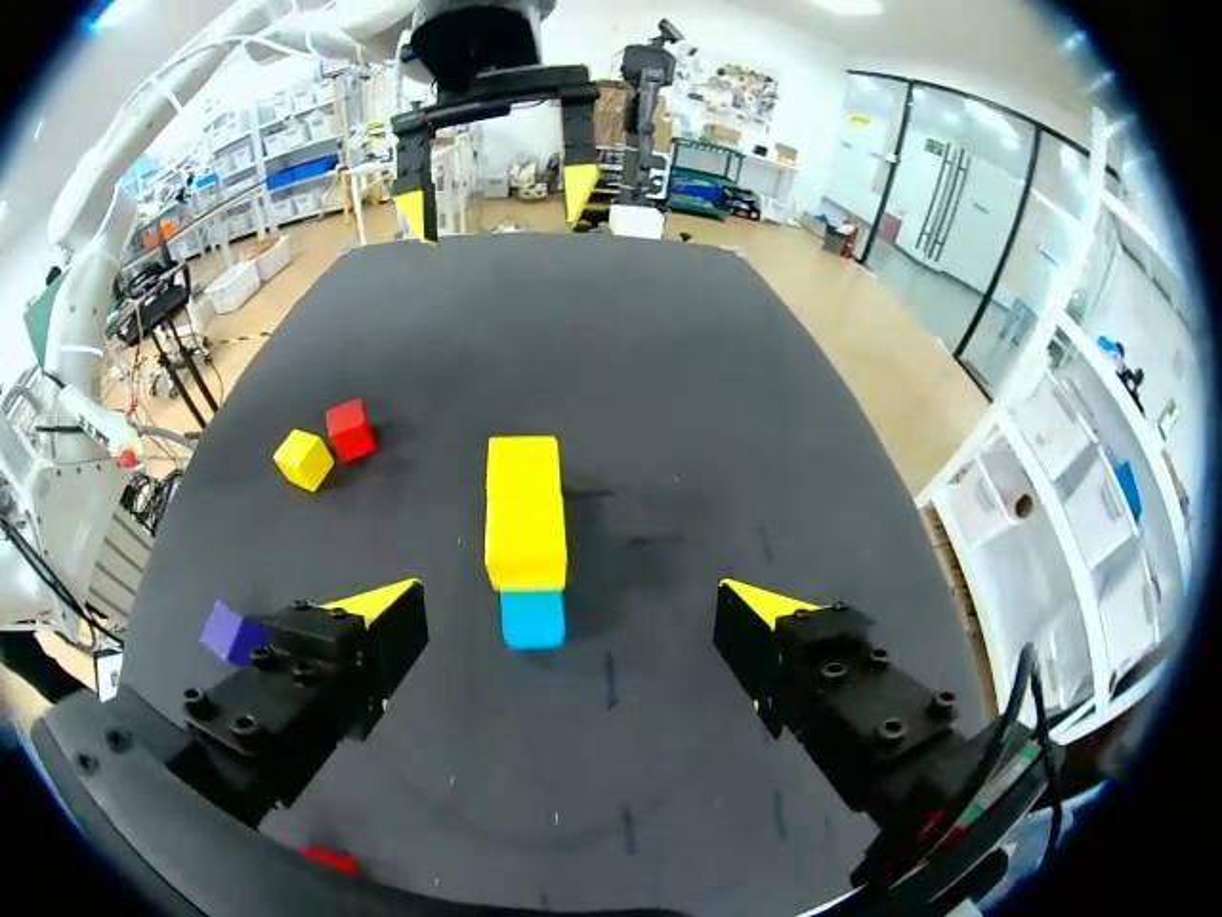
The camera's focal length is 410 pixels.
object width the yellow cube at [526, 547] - 2.9 centimetres
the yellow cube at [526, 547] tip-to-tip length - 6.5 centimetres
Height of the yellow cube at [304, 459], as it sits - 3.1 centimetres
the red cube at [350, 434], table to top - 3.0 centimetres
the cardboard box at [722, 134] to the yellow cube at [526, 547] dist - 469.1 centimetres
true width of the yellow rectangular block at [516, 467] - 3.0 centimetres
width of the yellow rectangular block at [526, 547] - 2.9 centimetres
